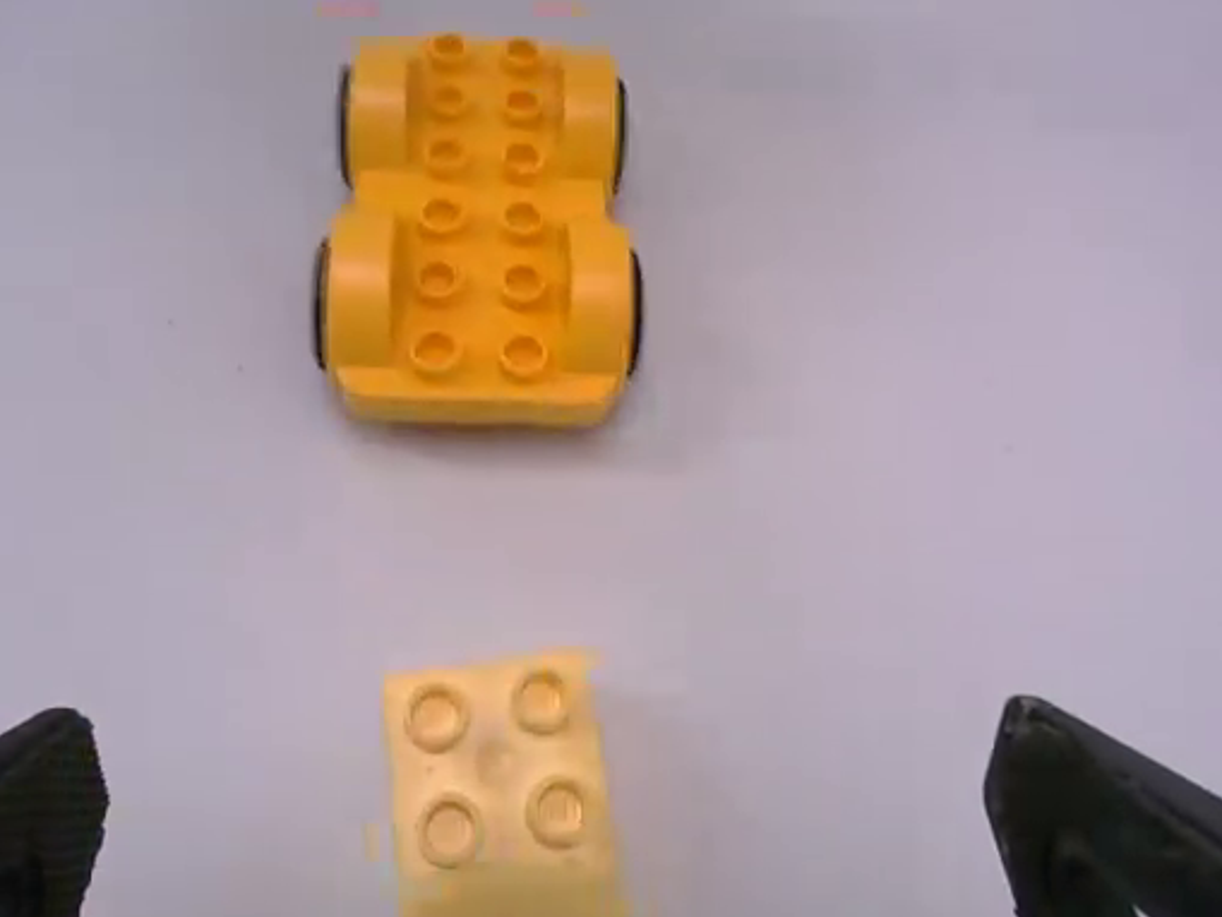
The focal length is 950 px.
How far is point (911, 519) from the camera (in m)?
0.187
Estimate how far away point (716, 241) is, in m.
0.218
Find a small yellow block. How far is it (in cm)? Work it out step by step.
Location: (505, 788)
Opposite edges: (394, 830), (607, 812)
Size in the image = sqrt((607 - 394)**2 + (830 - 812)**2) = 214 px
Real size ~ 3.1 cm
Distance = focal length * real size / size in the image = 950 * 3.1 / 214 = 13.8 cm
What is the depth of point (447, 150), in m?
0.194
